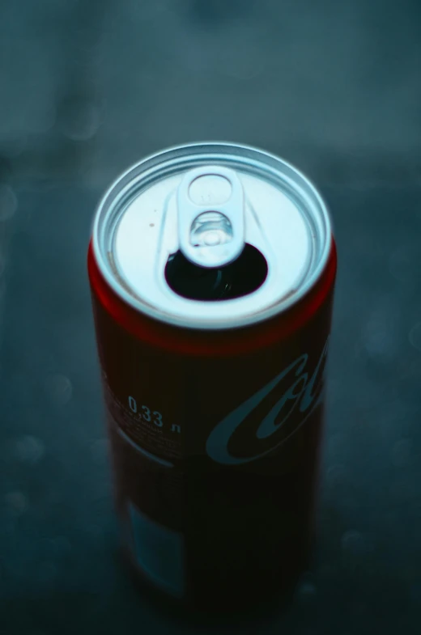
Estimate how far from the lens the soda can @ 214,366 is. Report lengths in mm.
About 255mm
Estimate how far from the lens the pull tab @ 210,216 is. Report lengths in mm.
About 273mm
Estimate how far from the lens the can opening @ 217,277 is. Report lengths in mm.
About 272mm
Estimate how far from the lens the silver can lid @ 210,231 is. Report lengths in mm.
About 271mm
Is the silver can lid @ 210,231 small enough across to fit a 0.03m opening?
No
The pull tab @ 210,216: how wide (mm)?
About 16mm
